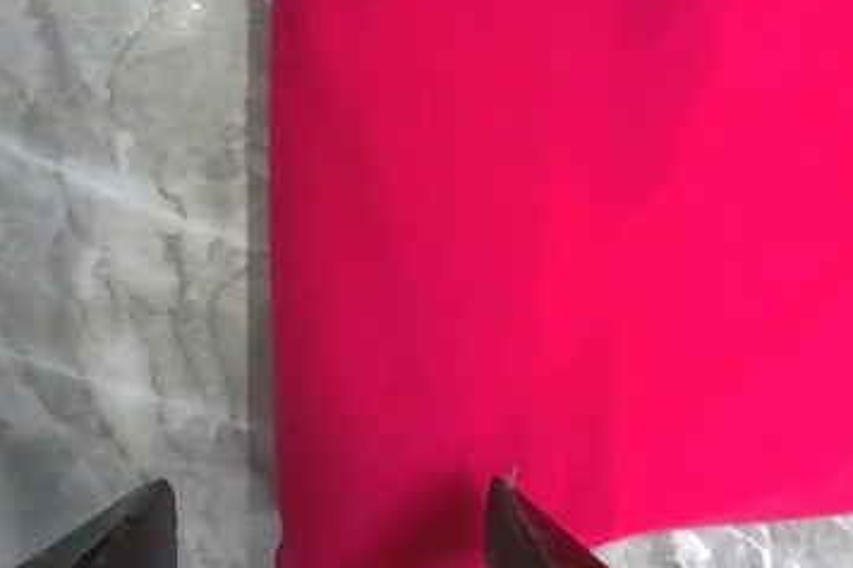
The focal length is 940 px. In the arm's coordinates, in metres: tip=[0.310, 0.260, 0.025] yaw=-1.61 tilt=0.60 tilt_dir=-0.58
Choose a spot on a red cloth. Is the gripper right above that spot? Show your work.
Red cloth: pixel (688, 173)
Going straight down, the gripper lands at: (308, 480)
Offset right in the picture ≈ 0.067 m
Offset up in the picture ≈ 0.048 m
Picture right, in the arm's axes = (cos(yaw), sin(yaw)) = (cos(-1.61), sin(-1.61)) = (-0.039, -0.999)
Picture up, in the arm's axes = (-sin(yaw), cos(yaw)) = (0.999, -0.039)
Move = offset right * picture right + offset up * picture up = 0.067 * (-0.039, -0.999) + 0.048 * (0.999, -0.039) = (0.045, -0.069) m
Goal = tip + move = (0.310, 0.260) + (0.045, -0.069) = (0.355, 0.191) m
Distance to move = sqrt(0.045^2 + (-0.069)^2) = 0.082 m
Lined up (within 0.02 m)? 0.082 >= 0.02, so no
